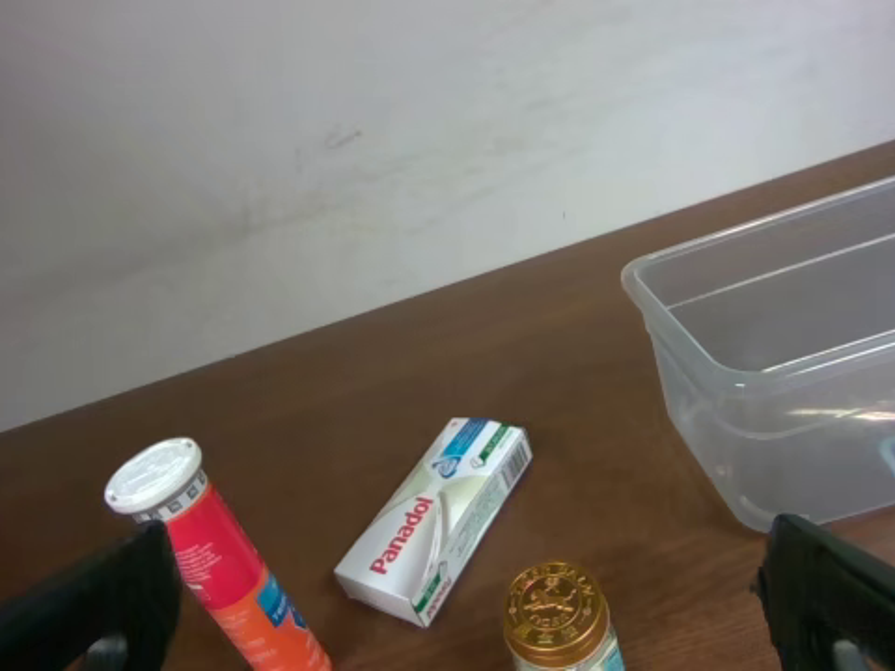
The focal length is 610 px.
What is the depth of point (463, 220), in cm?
59.9
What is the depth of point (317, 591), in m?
0.326
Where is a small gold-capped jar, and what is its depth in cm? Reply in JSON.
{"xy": [558, 630], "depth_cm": 20.7}
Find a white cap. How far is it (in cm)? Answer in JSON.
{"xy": [151, 476], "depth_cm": 20.2}
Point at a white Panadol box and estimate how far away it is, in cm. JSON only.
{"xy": [401, 567], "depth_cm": 28.8}
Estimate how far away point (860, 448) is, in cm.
24.6
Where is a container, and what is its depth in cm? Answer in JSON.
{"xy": [856, 319], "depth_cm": 35.6}
